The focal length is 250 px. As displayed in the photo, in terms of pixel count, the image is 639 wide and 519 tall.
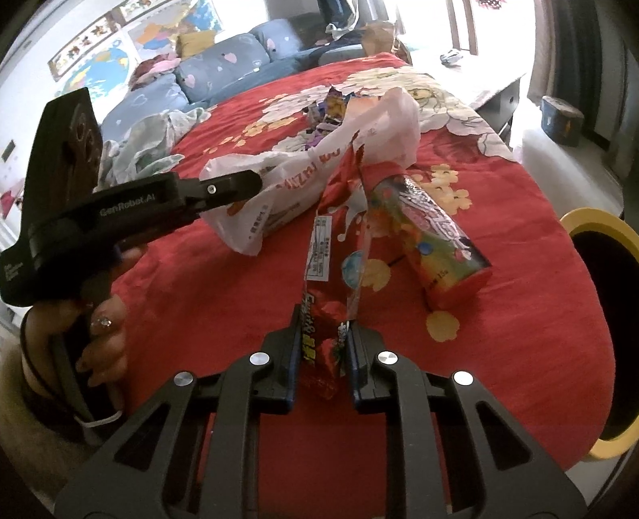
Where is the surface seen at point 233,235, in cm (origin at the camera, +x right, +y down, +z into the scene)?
(-5.5, -1.5, 15.2)

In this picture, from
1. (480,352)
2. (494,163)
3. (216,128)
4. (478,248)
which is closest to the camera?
(480,352)

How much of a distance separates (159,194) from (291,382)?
9.3cm

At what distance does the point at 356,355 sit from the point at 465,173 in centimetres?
15.4

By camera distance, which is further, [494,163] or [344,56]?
[344,56]

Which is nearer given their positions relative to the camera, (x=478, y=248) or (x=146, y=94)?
(x=478, y=248)

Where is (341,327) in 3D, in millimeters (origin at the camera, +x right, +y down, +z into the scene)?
(9, 27, 97)

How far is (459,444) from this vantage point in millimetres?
47

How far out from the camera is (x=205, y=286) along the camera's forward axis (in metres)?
0.162

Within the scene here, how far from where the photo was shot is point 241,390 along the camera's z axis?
6.4cm

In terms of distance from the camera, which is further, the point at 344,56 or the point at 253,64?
the point at 253,64

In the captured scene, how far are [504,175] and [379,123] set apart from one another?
0.341 ft

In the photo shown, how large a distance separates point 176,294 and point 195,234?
0.062m

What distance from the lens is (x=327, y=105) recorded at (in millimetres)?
181

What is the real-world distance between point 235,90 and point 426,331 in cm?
211.1

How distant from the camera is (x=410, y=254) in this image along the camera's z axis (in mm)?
114

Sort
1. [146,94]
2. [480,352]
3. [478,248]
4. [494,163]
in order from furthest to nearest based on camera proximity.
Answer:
[146,94] → [494,163] → [478,248] → [480,352]

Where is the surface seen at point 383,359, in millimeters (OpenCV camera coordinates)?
(22, 34, 78)

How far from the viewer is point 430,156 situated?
0.572ft

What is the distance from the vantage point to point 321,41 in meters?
1.896

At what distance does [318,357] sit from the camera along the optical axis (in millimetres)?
97

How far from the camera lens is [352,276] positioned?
9.8 centimetres

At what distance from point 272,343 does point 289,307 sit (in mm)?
45
